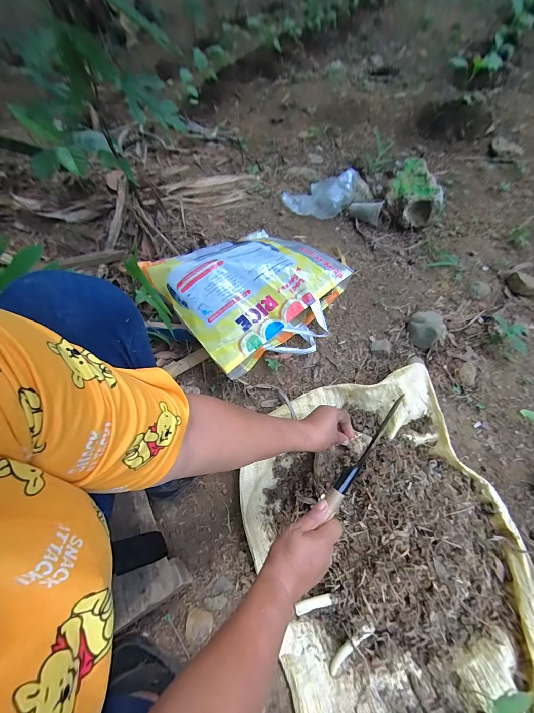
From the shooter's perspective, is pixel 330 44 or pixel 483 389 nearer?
pixel 483 389

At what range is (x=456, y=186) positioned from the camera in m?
1.06

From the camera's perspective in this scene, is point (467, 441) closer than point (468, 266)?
Yes

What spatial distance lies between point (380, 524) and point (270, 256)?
0.60m

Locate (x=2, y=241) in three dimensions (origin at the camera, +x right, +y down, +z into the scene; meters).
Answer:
(-0.827, -0.359, 0.904)

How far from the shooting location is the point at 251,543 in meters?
0.50

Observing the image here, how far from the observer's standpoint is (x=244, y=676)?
0.26 m

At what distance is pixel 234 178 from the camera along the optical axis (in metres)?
1.10

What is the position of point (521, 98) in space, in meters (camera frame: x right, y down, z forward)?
(1.146, -1.164, 1.305)

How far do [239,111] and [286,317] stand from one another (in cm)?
140.4

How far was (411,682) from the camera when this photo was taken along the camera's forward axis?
41.1 centimetres

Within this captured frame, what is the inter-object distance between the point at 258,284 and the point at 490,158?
1157 mm

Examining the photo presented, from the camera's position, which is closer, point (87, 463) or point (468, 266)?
point (87, 463)

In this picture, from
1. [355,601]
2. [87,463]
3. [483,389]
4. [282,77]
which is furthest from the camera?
[282,77]

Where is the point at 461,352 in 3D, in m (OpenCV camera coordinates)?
(0.468, -0.010, 0.697)

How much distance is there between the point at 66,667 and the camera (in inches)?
6.61

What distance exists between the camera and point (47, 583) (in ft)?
0.54

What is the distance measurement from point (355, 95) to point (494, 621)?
196.6 centimetres

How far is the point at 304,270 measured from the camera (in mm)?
692

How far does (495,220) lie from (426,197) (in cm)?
30.3

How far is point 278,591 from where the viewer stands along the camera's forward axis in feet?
1.07

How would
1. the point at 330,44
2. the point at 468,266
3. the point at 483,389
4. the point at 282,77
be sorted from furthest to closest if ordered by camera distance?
1. the point at 330,44
2. the point at 282,77
3. the point at 468,266
4. the point at 483,389

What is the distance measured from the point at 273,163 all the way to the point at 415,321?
100.8 cm
